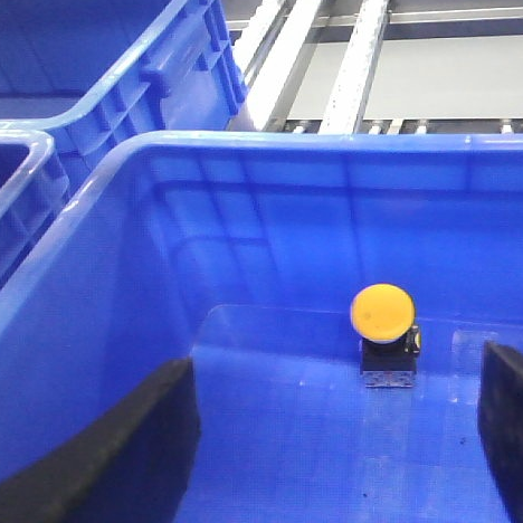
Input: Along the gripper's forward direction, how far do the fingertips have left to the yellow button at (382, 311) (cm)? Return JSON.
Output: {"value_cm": 19.5}
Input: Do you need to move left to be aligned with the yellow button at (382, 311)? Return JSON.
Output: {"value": false}
